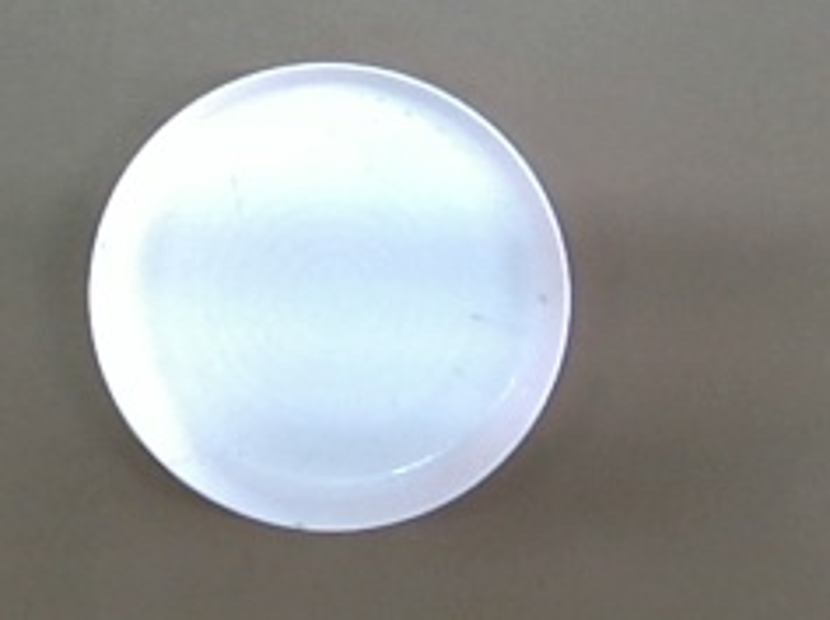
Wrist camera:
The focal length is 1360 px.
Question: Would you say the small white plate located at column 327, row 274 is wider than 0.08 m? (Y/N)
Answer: Y

